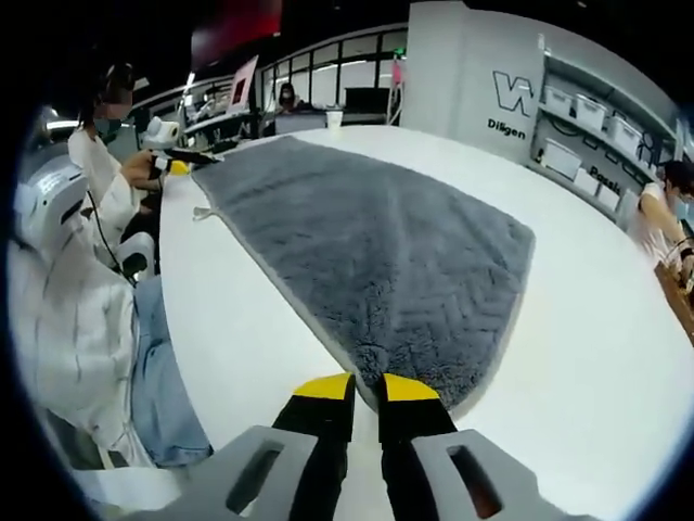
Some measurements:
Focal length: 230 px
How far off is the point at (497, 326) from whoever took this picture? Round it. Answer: Around 15 centimeters
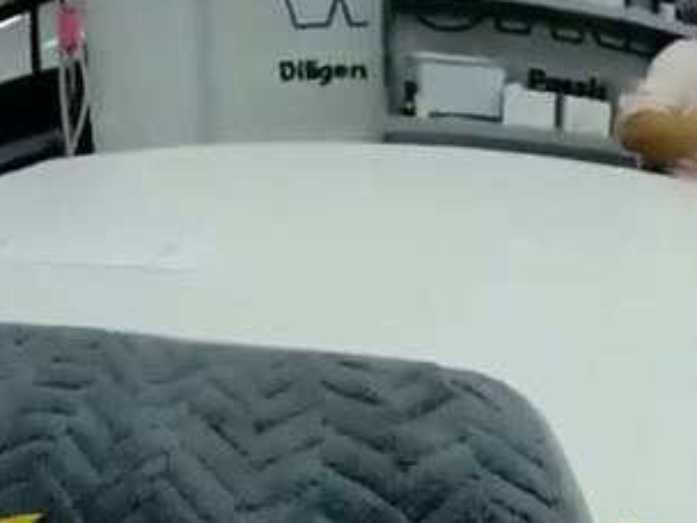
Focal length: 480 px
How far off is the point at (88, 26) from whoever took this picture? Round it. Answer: Around 231 centimeters
